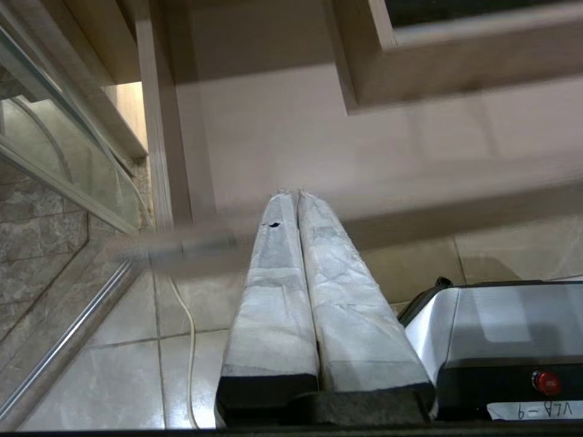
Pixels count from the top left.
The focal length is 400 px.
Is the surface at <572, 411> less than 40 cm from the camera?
no
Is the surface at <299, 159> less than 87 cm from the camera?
yes
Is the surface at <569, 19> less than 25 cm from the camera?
no
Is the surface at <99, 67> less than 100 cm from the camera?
yes
